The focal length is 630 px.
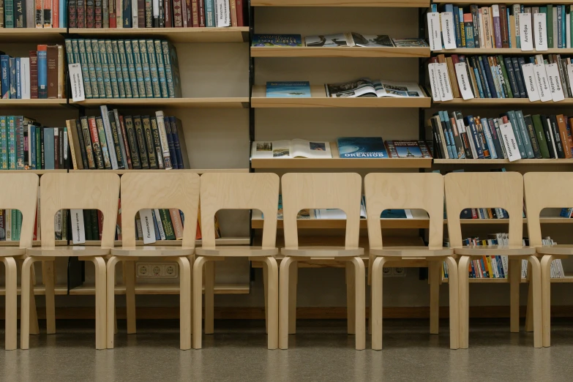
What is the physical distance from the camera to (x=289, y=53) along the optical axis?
11.0 feet

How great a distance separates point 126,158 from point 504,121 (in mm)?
2013

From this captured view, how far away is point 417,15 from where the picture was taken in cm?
363

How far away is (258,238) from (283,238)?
5.5 inches

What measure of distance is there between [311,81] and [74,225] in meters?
1.53

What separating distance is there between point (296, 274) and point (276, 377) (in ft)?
2.89

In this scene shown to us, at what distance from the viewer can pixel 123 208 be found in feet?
10.0

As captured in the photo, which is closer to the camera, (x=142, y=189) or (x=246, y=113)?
(x=142, y=189)

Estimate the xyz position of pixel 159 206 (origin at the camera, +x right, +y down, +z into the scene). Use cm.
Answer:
(-61, 7, 305)

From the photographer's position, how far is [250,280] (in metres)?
3.51

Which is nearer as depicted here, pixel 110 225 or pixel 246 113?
pixel 110 225

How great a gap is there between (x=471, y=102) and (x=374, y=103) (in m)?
0.51

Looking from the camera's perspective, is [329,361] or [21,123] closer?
[329,361]

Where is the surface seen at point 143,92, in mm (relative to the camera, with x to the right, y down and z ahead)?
(-764, -524, 3381)

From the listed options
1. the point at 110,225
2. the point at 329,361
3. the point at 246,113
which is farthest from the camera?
the point at 246,113

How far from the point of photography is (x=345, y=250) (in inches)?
107

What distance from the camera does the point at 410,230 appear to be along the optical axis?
3.66 m

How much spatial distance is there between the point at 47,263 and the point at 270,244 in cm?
119

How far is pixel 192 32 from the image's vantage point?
133 inches

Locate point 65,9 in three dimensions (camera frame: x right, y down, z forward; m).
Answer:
(-1.18, -0.96, 3.38)

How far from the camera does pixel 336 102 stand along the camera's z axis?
3.35m

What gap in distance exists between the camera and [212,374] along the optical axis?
2.34 meters

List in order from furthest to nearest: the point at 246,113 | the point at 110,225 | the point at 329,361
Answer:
the point at 246,113
the point at 110,225
the point at 329,361
